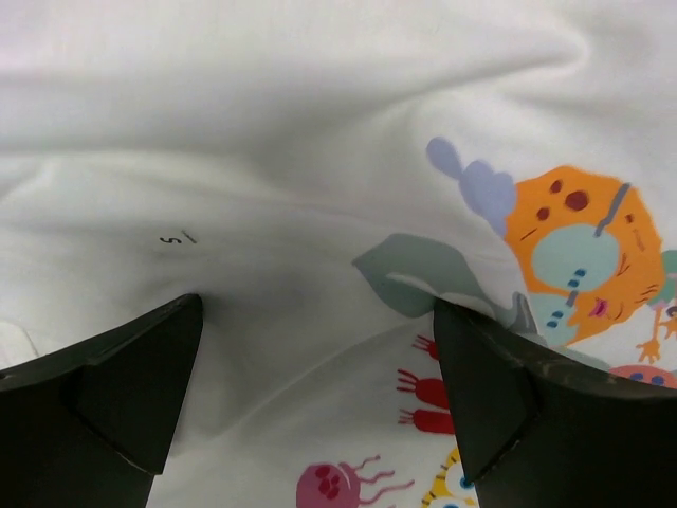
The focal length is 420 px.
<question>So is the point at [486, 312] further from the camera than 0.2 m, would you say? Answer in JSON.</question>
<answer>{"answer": false}</answer>
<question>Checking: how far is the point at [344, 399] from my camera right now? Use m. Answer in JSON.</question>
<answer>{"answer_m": 0.164}</answer>
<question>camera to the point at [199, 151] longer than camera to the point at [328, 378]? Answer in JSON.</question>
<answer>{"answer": false}</answer>
